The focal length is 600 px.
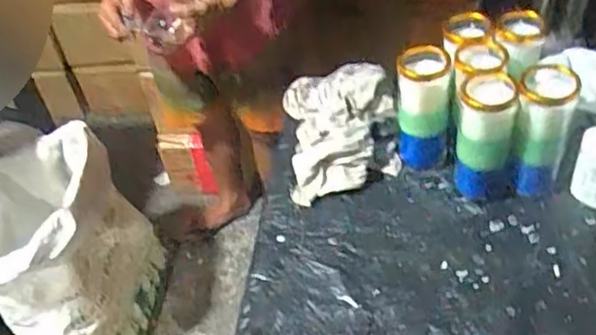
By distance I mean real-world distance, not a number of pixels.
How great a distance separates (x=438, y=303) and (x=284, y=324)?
196 millimetres

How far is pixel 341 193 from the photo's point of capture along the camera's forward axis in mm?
911

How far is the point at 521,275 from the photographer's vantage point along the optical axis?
0.782 meters

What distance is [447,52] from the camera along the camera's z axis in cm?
84.8

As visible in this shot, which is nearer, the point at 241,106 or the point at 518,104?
the point at 518,104

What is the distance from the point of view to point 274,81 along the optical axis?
1.447 m

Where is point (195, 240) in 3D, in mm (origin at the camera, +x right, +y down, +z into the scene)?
(-336, 238, 1971)

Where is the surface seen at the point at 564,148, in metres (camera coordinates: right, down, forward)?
(0.371, -0.027, 0.840)

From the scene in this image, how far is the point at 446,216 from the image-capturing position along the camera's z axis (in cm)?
87.6

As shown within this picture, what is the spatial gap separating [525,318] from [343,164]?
329mm

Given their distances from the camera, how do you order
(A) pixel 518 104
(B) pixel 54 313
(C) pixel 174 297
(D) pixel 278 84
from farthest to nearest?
(C) pixel 174 297 > (D) pixel 278 84 > (B) pixel 54 313 > (A) pixel 518 104

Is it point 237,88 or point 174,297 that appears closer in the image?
point 237,88

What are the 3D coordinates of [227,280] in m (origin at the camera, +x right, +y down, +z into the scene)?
(-0.212, 0.341, 1.819)

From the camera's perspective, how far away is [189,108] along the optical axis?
1.750 meters

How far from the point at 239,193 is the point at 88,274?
1.964 feet

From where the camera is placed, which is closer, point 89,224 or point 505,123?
point 505,123

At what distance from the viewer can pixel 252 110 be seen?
1476 millimetres

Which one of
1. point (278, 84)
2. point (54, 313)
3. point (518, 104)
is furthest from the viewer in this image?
point (278, 84)

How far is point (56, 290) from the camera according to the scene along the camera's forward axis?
1292mm

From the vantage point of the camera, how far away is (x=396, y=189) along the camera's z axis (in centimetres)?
91.8

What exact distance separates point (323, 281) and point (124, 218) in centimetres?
88.8

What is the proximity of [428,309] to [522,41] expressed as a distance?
1.351ft

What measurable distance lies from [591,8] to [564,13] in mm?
265
